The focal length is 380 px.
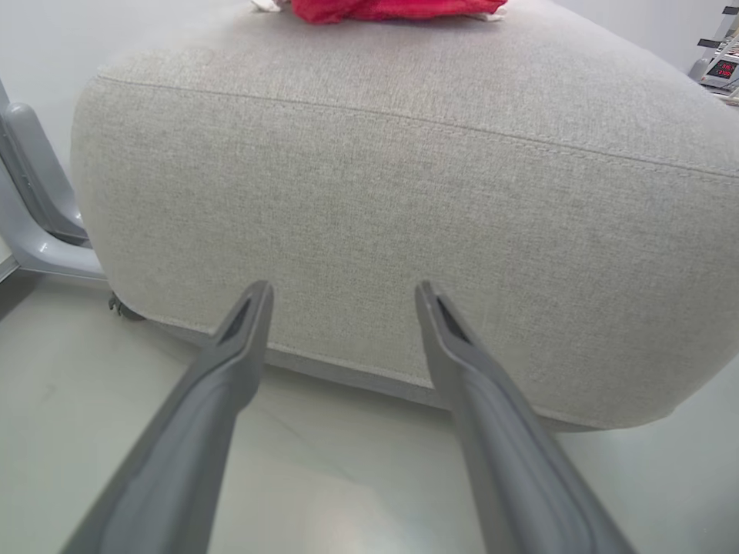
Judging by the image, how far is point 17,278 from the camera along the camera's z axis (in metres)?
0.53

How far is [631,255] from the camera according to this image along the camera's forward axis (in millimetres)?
225

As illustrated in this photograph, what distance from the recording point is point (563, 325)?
0.850ft

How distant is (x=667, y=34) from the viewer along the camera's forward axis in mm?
1162

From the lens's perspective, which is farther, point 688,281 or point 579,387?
point 579,387

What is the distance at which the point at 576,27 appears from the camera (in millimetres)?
343

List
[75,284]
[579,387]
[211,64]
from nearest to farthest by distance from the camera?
[211,64]
[579,387]
[75,284]

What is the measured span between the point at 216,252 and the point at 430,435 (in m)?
0.31

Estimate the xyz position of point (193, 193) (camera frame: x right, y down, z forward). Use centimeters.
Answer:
(-12.4, -5.9, 25.9)

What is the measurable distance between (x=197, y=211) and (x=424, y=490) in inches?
13.43

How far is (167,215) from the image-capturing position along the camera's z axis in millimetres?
275

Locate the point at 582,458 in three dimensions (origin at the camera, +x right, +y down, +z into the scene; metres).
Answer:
(0.234, 0.200, 0.424)

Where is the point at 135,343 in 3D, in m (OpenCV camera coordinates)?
(-0.306, 0.087, 0.478)

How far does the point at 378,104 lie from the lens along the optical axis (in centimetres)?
23.0

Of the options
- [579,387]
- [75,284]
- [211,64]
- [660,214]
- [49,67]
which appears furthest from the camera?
[75,284]

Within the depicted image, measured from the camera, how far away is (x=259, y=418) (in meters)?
0.42

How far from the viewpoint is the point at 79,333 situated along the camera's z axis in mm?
480

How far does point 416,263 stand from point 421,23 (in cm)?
20.0

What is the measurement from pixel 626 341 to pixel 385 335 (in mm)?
167

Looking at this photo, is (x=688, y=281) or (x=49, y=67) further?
(x=49, y=67)

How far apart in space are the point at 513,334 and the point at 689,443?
362 mm

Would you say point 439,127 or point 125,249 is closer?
point 439,127

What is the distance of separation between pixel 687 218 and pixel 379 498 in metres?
0.35
